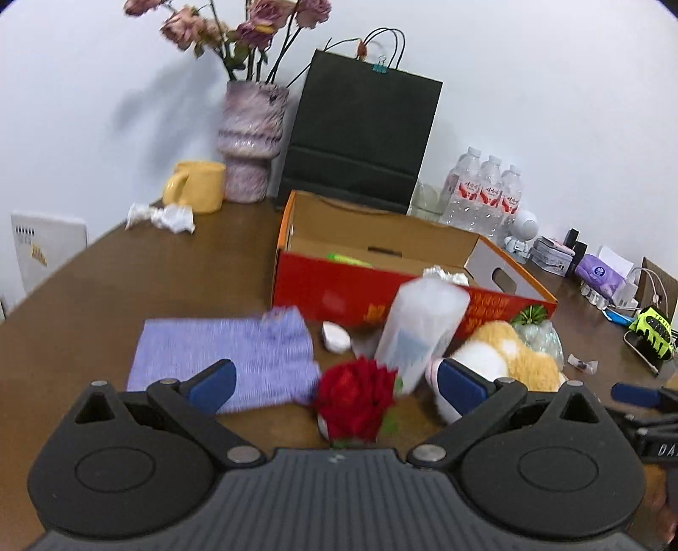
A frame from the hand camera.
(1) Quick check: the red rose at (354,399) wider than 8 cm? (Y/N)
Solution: N
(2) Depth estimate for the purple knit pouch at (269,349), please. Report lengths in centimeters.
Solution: It's 23.1 cm away.
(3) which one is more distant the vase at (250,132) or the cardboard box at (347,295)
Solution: It's the vase.
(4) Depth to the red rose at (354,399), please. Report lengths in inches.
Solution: Its depth is about 7.1 in.
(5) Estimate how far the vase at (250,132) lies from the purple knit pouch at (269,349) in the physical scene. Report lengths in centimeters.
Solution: ~44.9 cm
